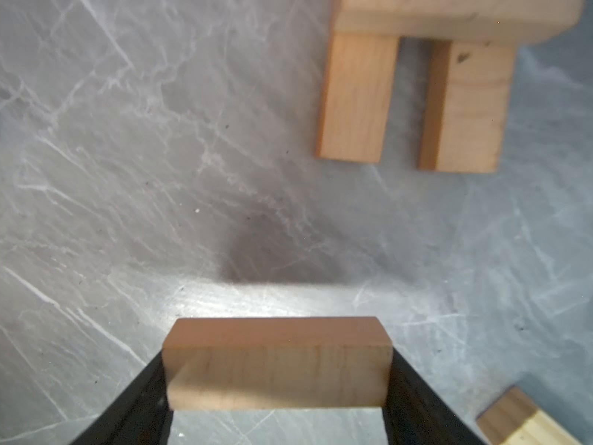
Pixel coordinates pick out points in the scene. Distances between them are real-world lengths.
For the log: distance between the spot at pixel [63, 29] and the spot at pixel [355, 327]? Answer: They're about 0.165 m apart.
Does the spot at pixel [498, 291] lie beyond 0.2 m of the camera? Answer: No.
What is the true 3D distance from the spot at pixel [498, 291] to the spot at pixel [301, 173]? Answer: Straight line: 0.113 m.
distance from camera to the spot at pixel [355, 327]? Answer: The spot at pixel [355, 327] sits about 0.090 m away.
